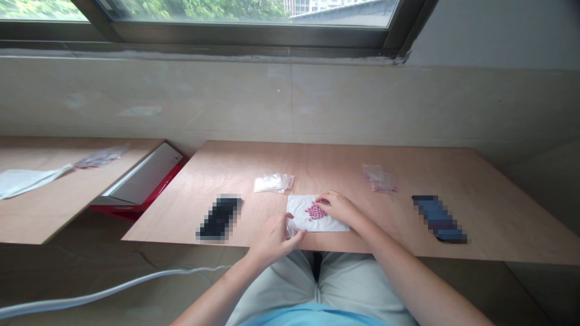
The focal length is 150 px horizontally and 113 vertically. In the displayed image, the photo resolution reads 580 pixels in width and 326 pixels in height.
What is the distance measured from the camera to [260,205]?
0.467 m

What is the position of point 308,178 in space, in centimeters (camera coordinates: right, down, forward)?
(7.0, 7.4, 53.2)

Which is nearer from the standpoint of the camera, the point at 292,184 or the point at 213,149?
the point at 292,184

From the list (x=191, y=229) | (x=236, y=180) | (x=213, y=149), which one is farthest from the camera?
(x=213, y=149)

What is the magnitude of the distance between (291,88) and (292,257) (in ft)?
2.135

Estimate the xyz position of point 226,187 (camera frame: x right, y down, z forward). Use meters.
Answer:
(-0.215, 0.112, 0.525)

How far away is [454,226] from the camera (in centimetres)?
34.9

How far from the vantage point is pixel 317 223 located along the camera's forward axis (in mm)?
409

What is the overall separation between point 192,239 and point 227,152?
0.412 metres

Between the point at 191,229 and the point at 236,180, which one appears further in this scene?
the point at 236,180

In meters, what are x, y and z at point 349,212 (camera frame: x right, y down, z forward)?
(0.146, 0.161, 0.343)

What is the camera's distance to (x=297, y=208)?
0.446m

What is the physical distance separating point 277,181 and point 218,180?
213 mm

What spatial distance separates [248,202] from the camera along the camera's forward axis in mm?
480

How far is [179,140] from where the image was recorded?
726 mm

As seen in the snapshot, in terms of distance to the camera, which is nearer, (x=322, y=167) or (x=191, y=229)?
(x=191, y=229)

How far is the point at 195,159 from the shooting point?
2.064ft

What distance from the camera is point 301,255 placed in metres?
0.426

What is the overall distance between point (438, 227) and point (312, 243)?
34.0 centimetres

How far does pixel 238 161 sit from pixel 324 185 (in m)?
0.358

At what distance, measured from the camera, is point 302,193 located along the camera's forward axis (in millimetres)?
484

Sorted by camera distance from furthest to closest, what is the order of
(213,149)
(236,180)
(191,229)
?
(213,149) > (236,180) > (191,229)

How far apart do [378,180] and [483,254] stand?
12.67 inches
